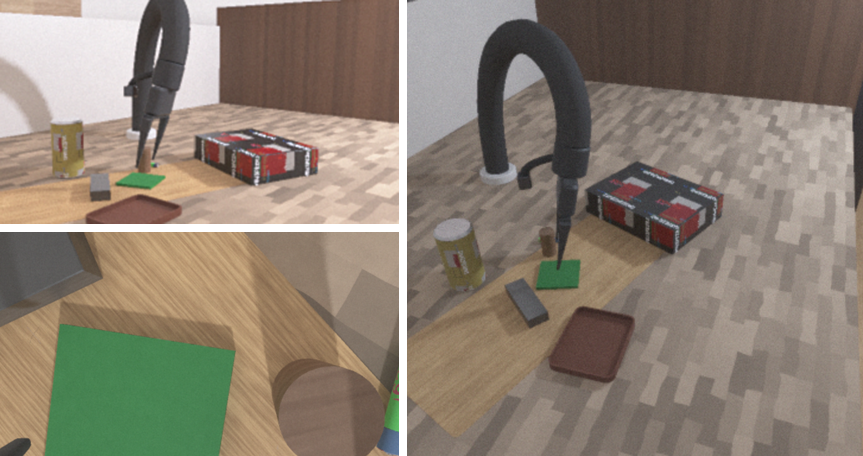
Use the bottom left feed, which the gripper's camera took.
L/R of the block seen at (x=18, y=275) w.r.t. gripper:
left
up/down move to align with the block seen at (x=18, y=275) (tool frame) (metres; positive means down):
-0.06
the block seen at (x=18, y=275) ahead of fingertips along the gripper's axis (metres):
0.03
